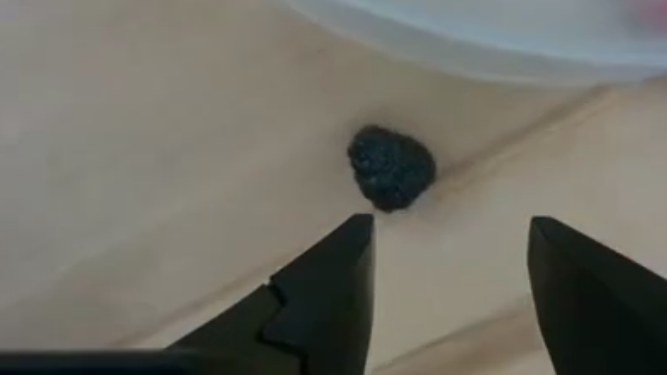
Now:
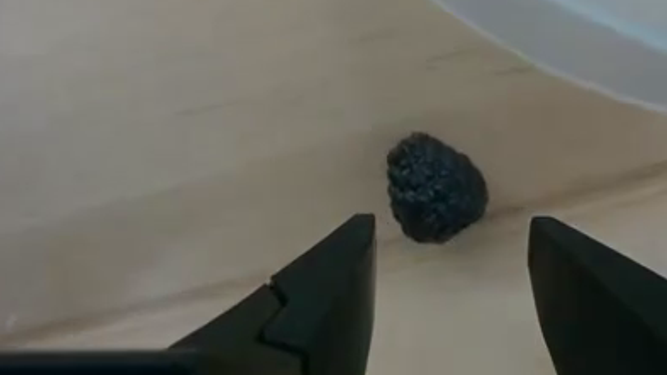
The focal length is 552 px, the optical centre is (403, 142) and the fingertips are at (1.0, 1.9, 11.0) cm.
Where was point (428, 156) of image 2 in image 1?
[381, 146]
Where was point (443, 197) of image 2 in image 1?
[400, 176]
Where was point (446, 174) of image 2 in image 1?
[399, 157]
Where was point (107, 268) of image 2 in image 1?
[135, 291]
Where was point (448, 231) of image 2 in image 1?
[410, 199]
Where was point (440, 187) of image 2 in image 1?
[396, 169]
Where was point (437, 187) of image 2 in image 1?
[393, 169]
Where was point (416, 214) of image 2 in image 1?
[382, 193]
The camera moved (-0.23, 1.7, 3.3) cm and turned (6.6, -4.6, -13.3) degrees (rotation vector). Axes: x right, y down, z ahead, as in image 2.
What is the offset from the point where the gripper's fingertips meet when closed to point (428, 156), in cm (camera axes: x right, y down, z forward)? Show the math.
Match in image 1: (381, 146)
Lens distortion: small
Corrected for the turn = (381, 146) rotated by (-6.6, 4.6, 13.3) degrees = (417, 209)
Shift in y = 209 - 156 = 53 px
Pixels from centre = 209 - 142 = 67 px
Depth = (focal length * move down - pixels from centre * move ahead) / shift = (552 * 1.7 - 67 * 3.3) / 53 = (938.4 - 221.1) / 53 = 717.3 / 53 = 13.5 cm
Right of the camera = (x - centre x) * depth / focal length = (428 - 403) * 13.5 / 552 = 0.6 cm
Down from the camera = (y - centre y) * depth / focal length = (156 - 142) * 13.5 / 552 = 0.3 cm
From the fingertips = (right, down, depth) - fingertips = (0.6, 0.3, 13.5) - (1.0, 1.9, 11.0) = (-0.4, -1.6, 2.5) cm
Is that point where the fingertips would close? no
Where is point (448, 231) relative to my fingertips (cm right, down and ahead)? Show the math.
Match in image 1: (410, 199)
Lens distortion: small
Corrected for the turn = (410, 199) rotated by (-6.6, 4.6, 13.3) degrees = (434, 269)
Shift in y = 269 - 231 = 38 px
Pixels from centre = 269 - 142 = 127 px
Depth = (focal length * move down - pixels from centre * move ahead) / shift = (552 * 1.7 - 127 * 3.3) / 38 = (938.4 - 419.1) / 38 = 519.3 / 38 = 13.7 cm
Right of the camera = (x - centre x) * depth / focal length = (448 - 403) * 13.7 / 552 = 1.1 cm
Down from the camera = (y - centre y) * depth / focal length = (231 - 142) * 13.7 / 552 = 2.2 cm
From the fingertips = (right, down, depth) - fingertips = (1.1, 2.2, 13.7) - (1.0, 1.9, 11.0) = (0.1, 0.3, 2.7) cm
Is that point where the fingertips would close? no
